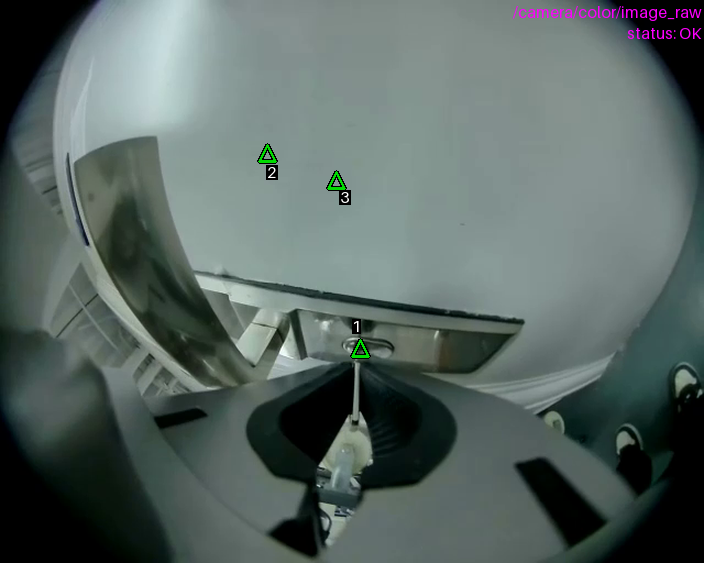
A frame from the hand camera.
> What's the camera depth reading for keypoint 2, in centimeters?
6.5 cm.
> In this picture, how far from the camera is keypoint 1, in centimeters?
13.1 cm.
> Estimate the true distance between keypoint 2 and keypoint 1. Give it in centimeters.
14.6 cm.
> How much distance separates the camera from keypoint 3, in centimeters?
7.2 cm.
